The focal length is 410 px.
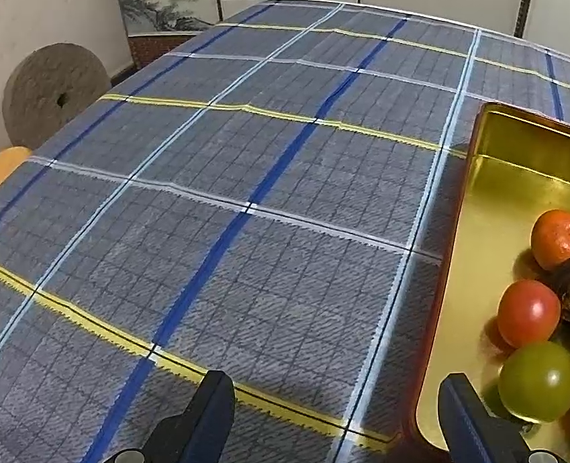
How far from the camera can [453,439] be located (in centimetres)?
9.0

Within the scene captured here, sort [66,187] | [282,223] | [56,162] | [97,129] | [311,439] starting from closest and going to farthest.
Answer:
1. [311,439]
2. [282,223]
3. [66,187]
4. [56,162]
5. [97,129]

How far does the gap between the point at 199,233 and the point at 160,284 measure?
0.134 feet

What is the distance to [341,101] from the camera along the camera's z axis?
34.7cm

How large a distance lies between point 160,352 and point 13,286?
131 mm

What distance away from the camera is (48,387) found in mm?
184

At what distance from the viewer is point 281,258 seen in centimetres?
23.0

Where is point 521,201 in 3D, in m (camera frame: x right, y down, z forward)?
(0.159, -0.023, 0.246)

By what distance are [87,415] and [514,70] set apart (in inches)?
19.97

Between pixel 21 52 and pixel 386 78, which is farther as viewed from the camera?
pixel 21 52

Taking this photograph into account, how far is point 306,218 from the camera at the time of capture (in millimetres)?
250

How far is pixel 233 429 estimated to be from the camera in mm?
166

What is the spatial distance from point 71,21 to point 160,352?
1611mm

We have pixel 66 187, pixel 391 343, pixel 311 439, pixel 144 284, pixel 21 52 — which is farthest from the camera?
pixel 21 52

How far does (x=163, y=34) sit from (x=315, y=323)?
5.185 feet

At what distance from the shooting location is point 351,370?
18.0cm

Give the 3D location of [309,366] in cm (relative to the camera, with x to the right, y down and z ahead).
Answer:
(1.1, 6.2, 18.4)

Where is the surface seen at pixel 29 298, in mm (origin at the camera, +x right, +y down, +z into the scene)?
(-166, 38, 226)

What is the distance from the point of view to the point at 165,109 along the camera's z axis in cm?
36.5

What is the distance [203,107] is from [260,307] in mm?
223

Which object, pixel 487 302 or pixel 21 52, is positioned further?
pixel 21 52

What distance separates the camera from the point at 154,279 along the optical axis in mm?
228

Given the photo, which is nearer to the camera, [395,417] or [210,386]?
[210,386]
